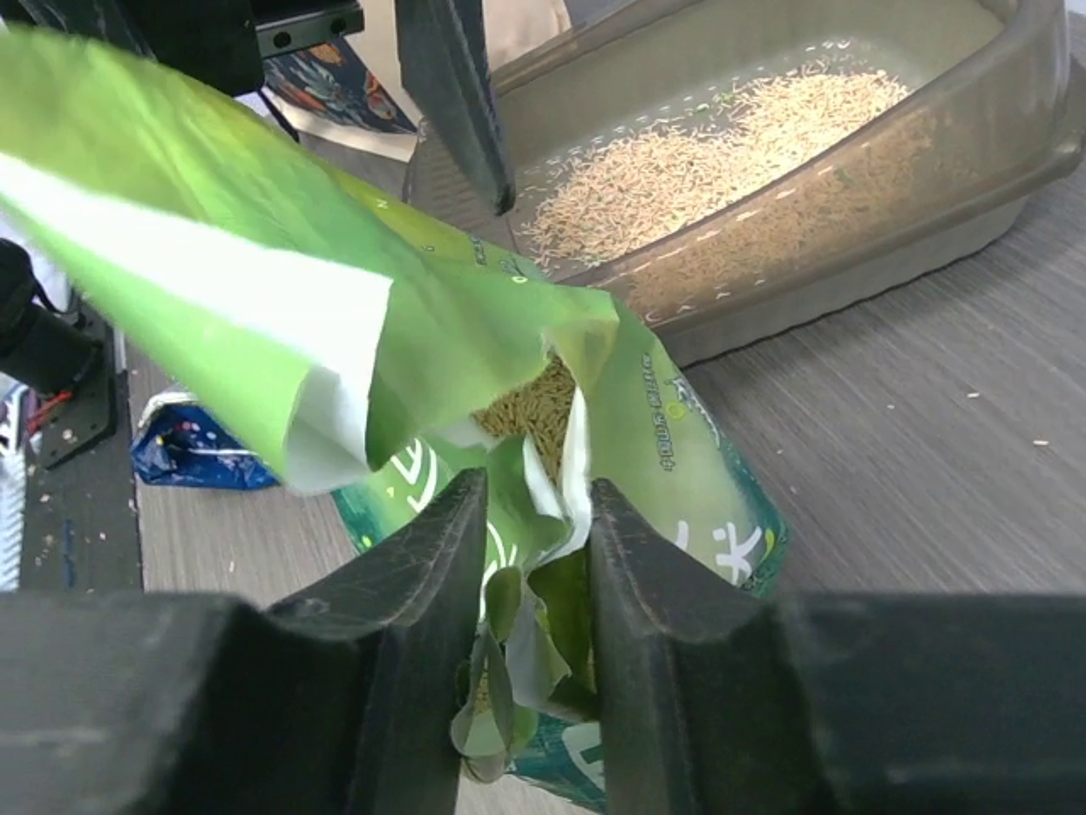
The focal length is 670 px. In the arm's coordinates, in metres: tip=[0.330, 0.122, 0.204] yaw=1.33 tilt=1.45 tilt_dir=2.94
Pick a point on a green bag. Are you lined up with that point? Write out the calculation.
Green bag: pixel (367, 343)
Where the gripper would land, going straight down: (543, 499)
Error right in the image ≈ -0.016 m
Error up in the image ≈ 0.010 m
Image right, in the arm's axes = (cos(yaw), sin(yaw)) = (cos(1.33), sin(1.33)) = (0.238, 0.971)
Image up, in the arm's axes = (-sin(yaw), cos(yaw)) = (-0.971, 0.238)
Move = error right × image right + error up × image up = -0.016 × (0.238, 0.971) + 0.010 × (-0.971, 0.238) = (-0.014, -0.013) m
Goal = tip + move = (0.330, 0.122) + (-0.014, -0.013) = (0.316, 0.109) m
Distance to move = √((-0.014)² + (-0.013)²) = 0.019 m
Lined up (within 0.02 m)? 0.019 < 0.02, so yes
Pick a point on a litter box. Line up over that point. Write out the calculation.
Litter box: pixel (937, 177)
Where the gripper would land, going straight down: (543, 499)
Error right in the image ≈ 0.147 m
Error up in the image ≈ 0.174 m
Image right, in the arm's axes = (cos(yaw), sin(yaw)) = (cos(1.33), sin(1.33)) = (0.238, 0.971)
Image up, in the arm's axes = (-sin(yaw), cos(yaw)) = (-0.971, 0.238)
Move = error right × image right + error up × image up = 0.147 × (0.238, 0.971) + 0.174 × (-0.971, 0.238) = (-0.134, 0.184) m
Goal = tip + move = (0.330, 0.122) + (-0.134, 0.184) = (0.196, 0.306) m
Distance to move = √((-0.134)² + 0.184²) = 0.228 m
Already lined up (within 0.02 m)? 0.228 ≥ 0.02, so no
